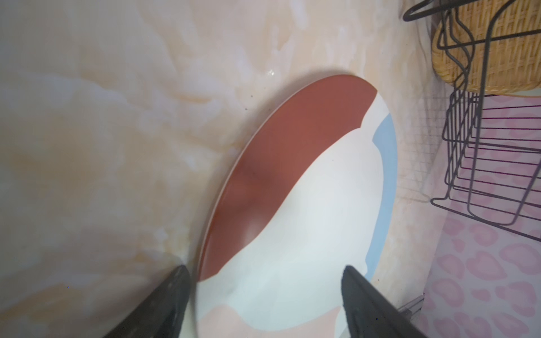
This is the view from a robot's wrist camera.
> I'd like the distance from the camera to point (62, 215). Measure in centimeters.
6.5 cm
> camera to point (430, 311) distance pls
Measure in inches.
23.5 in
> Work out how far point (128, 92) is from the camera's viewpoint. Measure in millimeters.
70 mm
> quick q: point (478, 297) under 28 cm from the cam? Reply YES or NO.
NO
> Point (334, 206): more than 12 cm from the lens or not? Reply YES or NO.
YES
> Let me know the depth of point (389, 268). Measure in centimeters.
31.5 cm
